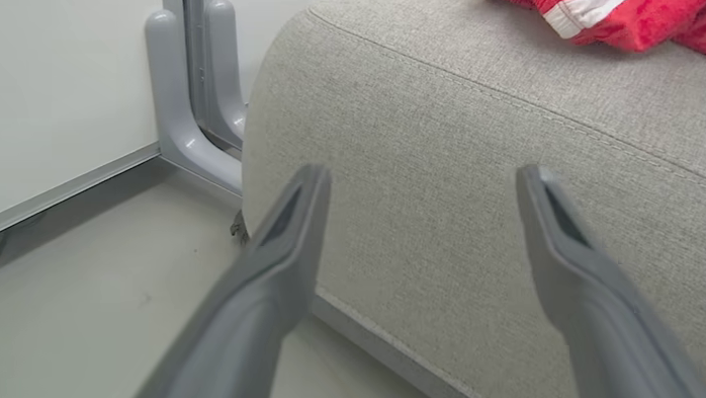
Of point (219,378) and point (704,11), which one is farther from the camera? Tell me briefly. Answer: Point (704,11) is more distant.
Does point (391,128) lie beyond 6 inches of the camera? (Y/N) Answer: Y
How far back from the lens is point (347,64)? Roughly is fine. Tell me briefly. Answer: Roughly 13 inches from the viewpoint.
